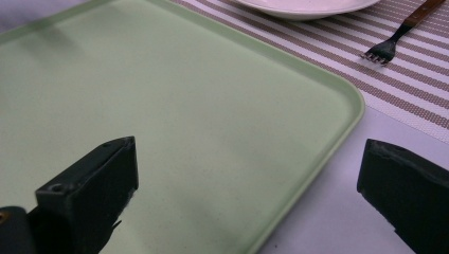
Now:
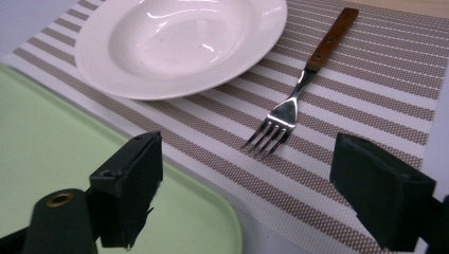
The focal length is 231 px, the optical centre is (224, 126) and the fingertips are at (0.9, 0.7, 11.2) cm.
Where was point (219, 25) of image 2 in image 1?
out of view
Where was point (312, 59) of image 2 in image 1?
[409, 17]
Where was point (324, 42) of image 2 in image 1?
[420, 9]
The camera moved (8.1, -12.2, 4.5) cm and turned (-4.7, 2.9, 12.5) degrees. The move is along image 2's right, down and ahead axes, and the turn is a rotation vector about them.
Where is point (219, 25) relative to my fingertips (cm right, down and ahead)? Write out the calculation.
In image 1: out of view, so can't triangulate
Depth ≈ 25.6 cm
Right of the camera = (x - centre x) * depth / focal length = (219 - 224) * 25.6 / 231 = -0.6 cm
Down from the camera = (y - centre y) * depth / focal length = (25 - 126) * 25.6 / 231 = -11.2 cm
Offset = (right, down, depth) - fingertips = (-0.6, -11.2, 25.6) - (0.9, 0.7, 11.2) = (-1.5, -11.9, 14.4) cm
Between the fingers? no
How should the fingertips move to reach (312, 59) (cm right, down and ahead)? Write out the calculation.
In image 1: (409, 17)
Lens distortion: small
With the camera's turn undone = (409, 17) rotated by (4.7, -2.9, -12.5) degrees = (369, -40)
Parallax in y = -40 - 59 = -99 px
Pixels from centre = -40 - 126 = -166 px
Depth = (focal length * move down - pixels from centre * move ahead) / parallax = (231 * (-12.2) - (-166) * 4.5) / (-99) = (-2818.2 - (-747)) / (-99) = -2071.2 / (-99) = 20.9 cm
Right of the camera = (x - centre x) * depth / focal length = (312 - 224) * 20.9 / 231 = 8.0 cm
Down from the camera = (y - centre y) * depth / focal length = (59 - 126) * 20.9 / 231 = -6.1 cm
Offset = (right, down, depth) - fingertips = (8.0, -6.1, 20.9) - (0.9, 0.7, 11.2) = (7.1, -6.8, 9.7) cm
Between the fingers? no
